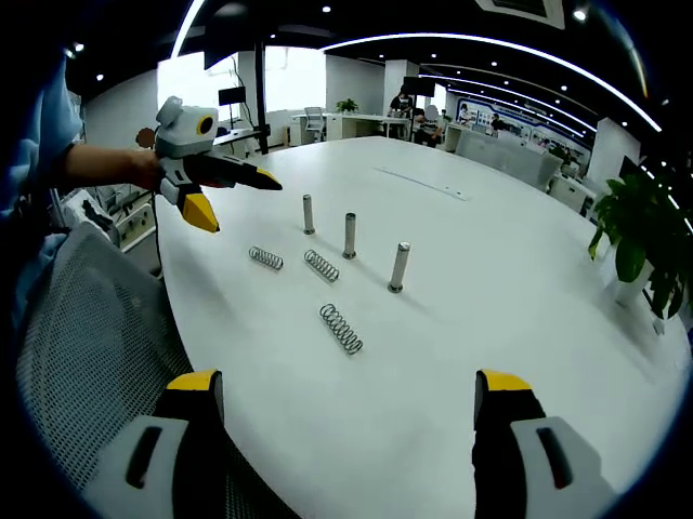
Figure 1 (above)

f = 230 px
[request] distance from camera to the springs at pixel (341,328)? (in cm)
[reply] 19.8
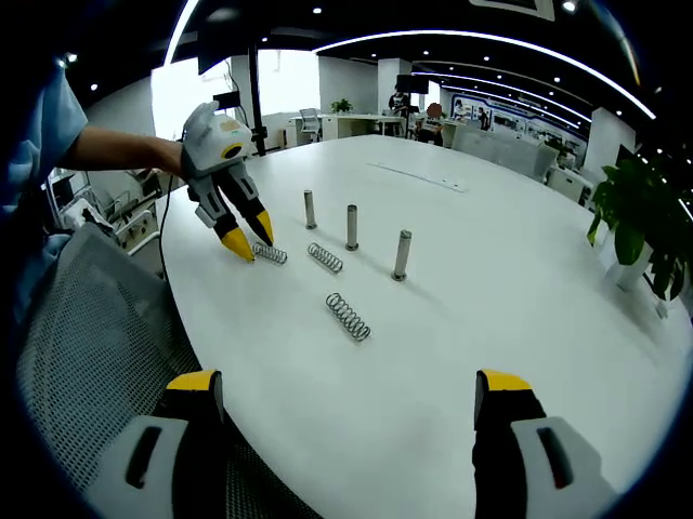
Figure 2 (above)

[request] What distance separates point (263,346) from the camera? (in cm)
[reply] 18.4
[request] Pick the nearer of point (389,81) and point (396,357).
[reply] point (396,357)
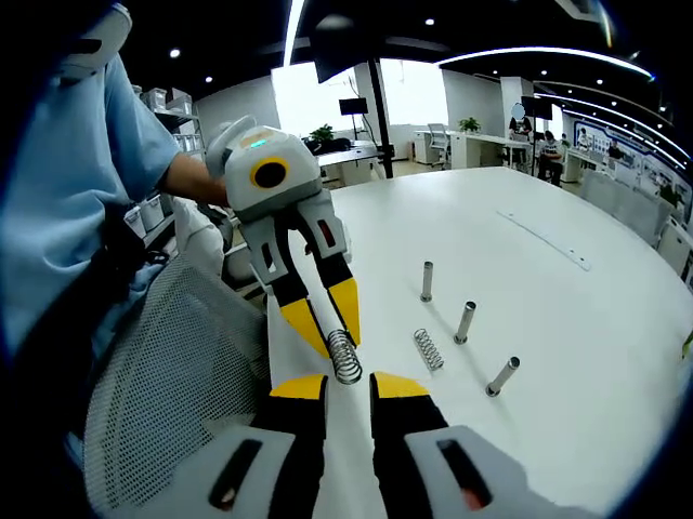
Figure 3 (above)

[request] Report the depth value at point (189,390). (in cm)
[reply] 17.0
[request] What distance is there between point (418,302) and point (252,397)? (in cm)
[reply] 25.2
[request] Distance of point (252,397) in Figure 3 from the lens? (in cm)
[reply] 23.3
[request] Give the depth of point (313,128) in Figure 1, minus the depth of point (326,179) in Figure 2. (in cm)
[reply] 318.3
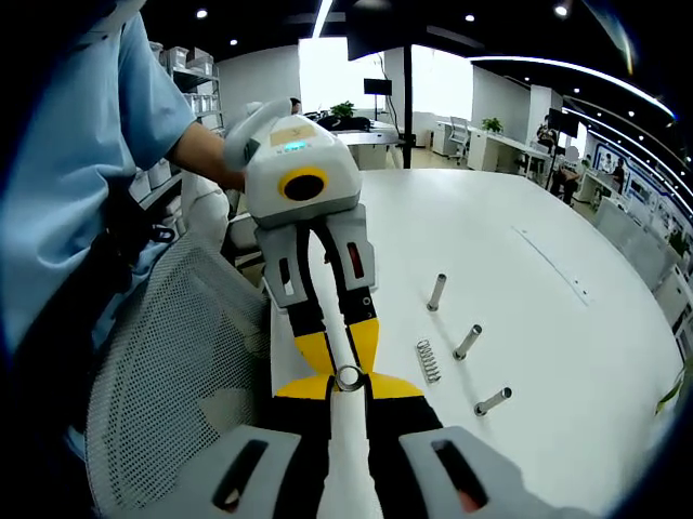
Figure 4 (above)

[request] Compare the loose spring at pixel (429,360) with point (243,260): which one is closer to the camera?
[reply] loose spring at pixel (429,360)
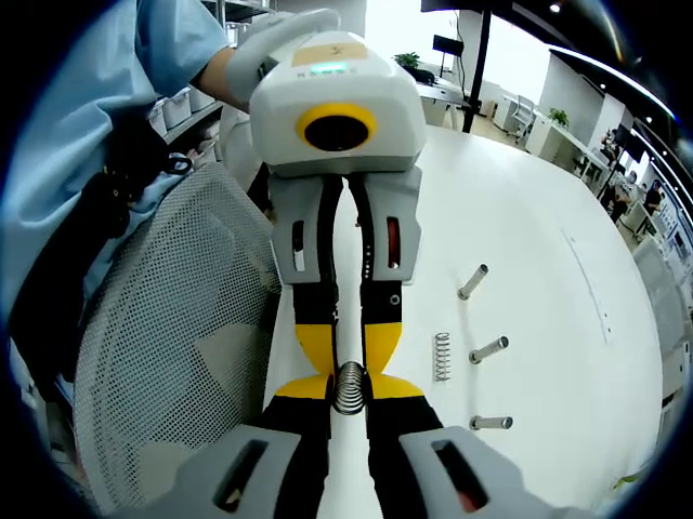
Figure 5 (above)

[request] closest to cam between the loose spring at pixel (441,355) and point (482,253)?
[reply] loose spring at pixel (441,355)
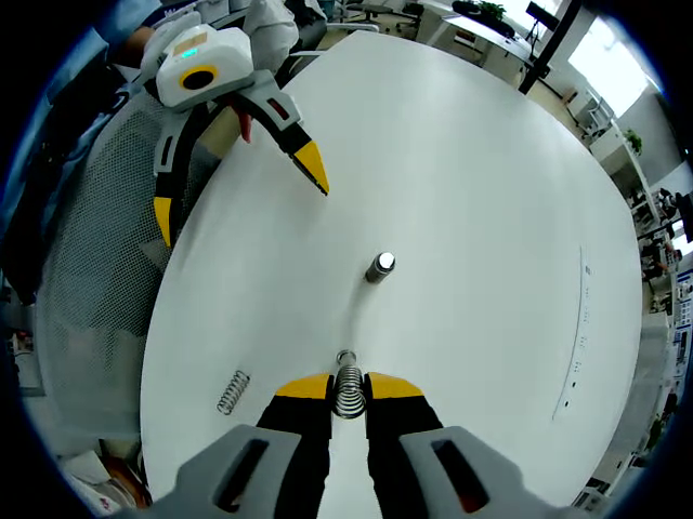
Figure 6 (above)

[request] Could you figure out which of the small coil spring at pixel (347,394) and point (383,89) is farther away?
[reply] point (383,89)
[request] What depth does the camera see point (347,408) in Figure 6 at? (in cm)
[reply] 8.7
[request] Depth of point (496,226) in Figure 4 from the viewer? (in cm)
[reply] 47.3
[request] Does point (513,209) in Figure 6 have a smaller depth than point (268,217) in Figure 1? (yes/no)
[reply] yes
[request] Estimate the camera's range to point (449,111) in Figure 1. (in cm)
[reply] 502.9
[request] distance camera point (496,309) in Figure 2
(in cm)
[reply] 21.1
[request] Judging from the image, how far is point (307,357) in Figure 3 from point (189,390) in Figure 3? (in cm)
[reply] 14.5
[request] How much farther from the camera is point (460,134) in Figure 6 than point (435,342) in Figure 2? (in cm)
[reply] 7.9
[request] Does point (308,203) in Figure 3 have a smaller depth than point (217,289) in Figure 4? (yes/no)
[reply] yes
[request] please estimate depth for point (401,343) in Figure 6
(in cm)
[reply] 20.2
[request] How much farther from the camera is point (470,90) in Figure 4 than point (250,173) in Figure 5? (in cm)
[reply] 238.7
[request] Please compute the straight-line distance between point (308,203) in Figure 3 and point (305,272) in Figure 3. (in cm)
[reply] 22.8
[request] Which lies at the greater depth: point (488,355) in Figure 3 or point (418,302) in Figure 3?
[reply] point (418,302) in Figure 3
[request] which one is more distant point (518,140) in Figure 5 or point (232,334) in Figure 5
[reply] point (518,140) in Figure 5
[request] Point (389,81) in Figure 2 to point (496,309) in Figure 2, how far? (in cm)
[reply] 578.6
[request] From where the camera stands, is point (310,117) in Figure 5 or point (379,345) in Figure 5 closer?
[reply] point (310,117) in Figure 5
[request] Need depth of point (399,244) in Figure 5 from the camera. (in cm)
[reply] 11.6
